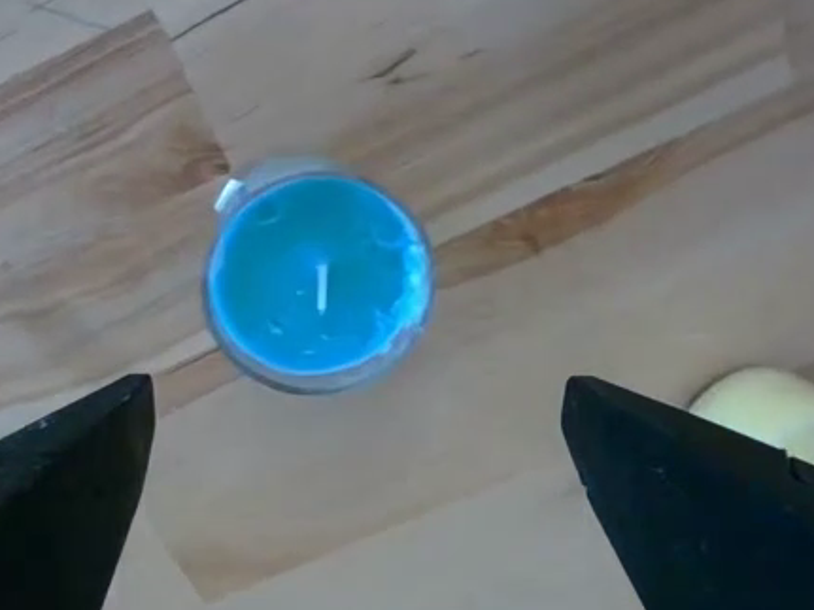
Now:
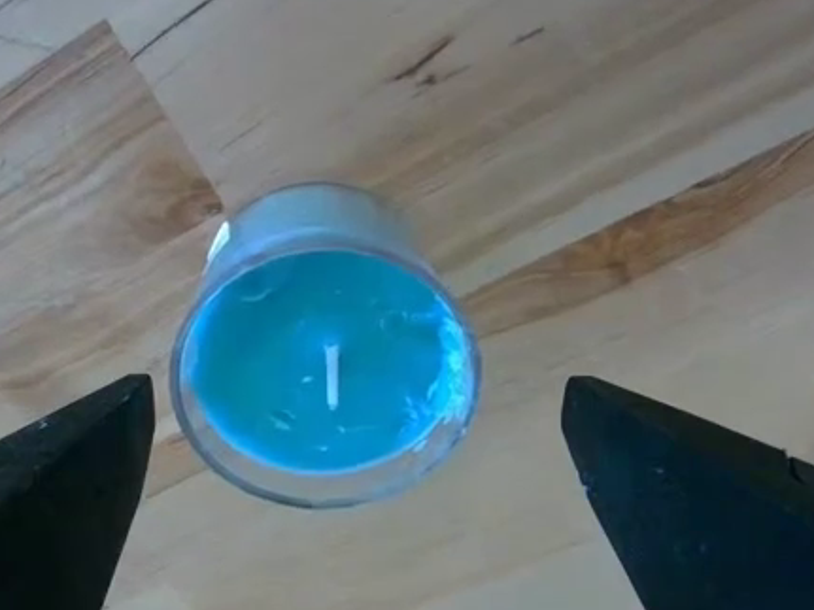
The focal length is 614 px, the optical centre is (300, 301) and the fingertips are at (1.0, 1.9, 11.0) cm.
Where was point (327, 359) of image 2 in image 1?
[318, 275]
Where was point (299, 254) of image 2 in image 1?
[309, 180]
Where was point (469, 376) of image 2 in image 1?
[425, 292]
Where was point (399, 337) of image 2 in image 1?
[374, 259]
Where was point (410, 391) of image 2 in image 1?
[379, 306]
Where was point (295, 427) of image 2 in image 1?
[288, 333]
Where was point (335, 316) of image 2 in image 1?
[327, 239]
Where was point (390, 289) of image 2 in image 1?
[370, 220]
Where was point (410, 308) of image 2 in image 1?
[383, 238]
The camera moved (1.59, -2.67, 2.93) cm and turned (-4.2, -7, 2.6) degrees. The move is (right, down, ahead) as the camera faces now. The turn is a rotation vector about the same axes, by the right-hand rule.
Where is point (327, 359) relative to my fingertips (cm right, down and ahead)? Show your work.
Match in image 1: (318, 275)
Lens distortion: small
Corrected for the turn = (318, 275) rotated by (4.2, 7, -2.6) degrees = (392, 227)
Shift in y = 227 − 359 = -132 px
Pixels from centre = 227 − 301 = -74 px
Depth = (focal length × move down − pixels from centre × move ahead) / shift = (614 × (-2.67) − (-74) × 2.93) / (-132) = (-1639.38 − (-216.82)) / (-132) = -1422.56 / (-132) = 10.8 cm
Right of the camera = (x − centre x) × depth / focal length = (327 − 300) × 10.8 / 614 = 0.5 cm
Down from the camera = (y − centre y) × depth / focal length = (359 − 301) × 10.8 / 614 = 1.0 cm
Offset = (right, down, depth) − fingertips = (0.5, 1.0, 10.8) − (1.0, 1.9, 11.0) = (-0.5, -0.9, -0.2) cm
If I closed now, would that point be between the fingertips? yes
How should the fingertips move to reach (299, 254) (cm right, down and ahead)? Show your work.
Match in image 1: (309, 180)
Lens distortion: small
Corrected for the turn = (309, 180) rotated by (4.2, 7, -2.6) degrees = (379, 129)
Shift in y = 129 − 254 = -125 px
Pixels from centre = 129 − 301 = -172 px
Depth = (focal length × move down − pixels from centre × move ahead) / shift = (614 × (-2.67) − (-172) × 2.93) / (-125) = (-1639.38 − (-503.96)) / (-125) = -1135.42 / (-125) = 9.1 cm
Right of the camera = (x − centre x) × depth / focal length = (299 − 300) × 9.1 / 614 = 0.0 cm
Down from the camera = (y − centre y) × depth / focal length = (254 − 301) × 9.1 / 614 = -0.7 cm
Offset = (right, down, depth) − fingertips = (0.0, -0.7, 9.1) − (1.0, 1.9, 11.0) = (-1.0, -2.6, -1.9) cm
If I closed now, would that point be between the fingertips? no
